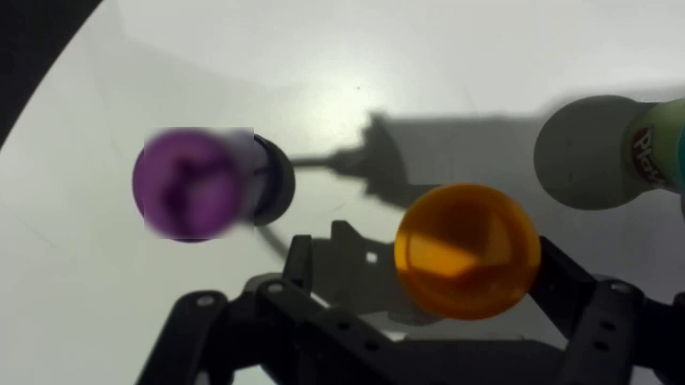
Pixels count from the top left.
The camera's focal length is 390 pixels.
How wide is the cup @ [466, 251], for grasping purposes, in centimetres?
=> ~5.2 cm
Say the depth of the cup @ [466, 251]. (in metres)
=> ~0.145 m
